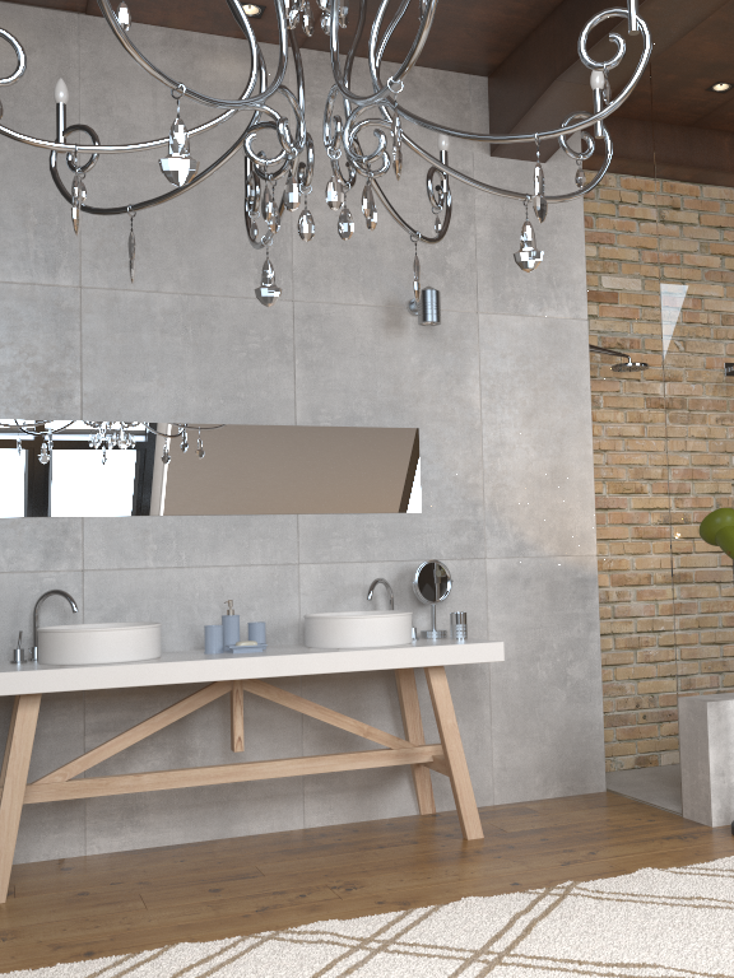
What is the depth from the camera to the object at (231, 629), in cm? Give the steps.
Edge pixels: (230, 599), (231, 651)
Actual span across the view ≈ 20.7 cm
Span in pixels = √((231 − 230)² + (651 − 599)²) = 52 px
Focal length ≈ 1130 px
Depth = focal length × actual span ÷ span in pixels = 1130 × 20.7 ÷ 52 = 449.8 cm
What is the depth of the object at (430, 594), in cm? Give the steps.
Edge pixels: (433, 559), (433, 640)
Actual span across the view ≈ 35.1 cm
Span in pixels = 640 − 559 = 81 px
Depth = focal length × actual span ÷ span in pixels = 1130 × 35.1 ÷ 81 = 489.7 cm
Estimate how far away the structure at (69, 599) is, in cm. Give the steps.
Edge pixels: (68, 592), (11, 662)
Actual span across the view ≈ 34.1 cm
Span in pixels = √((68 − 11)² + (662 − 592)²) = 90 px
Depth = focal length × actual span ÷ span in pixels = 1130 × 34.1 ÷ 90 = 428.1 cm
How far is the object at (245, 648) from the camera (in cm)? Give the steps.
Edge pixels: (225, 649), (266, 647)
Actual span across the view ≈ 16.0 cm
Span in pixels = √((266 − 225)² + (649 − 647)²) = 41 px
Depth = focal length × actual span ÷ span in pixels = 1130 × 16.0 ÷ 41 = 441.0 cm
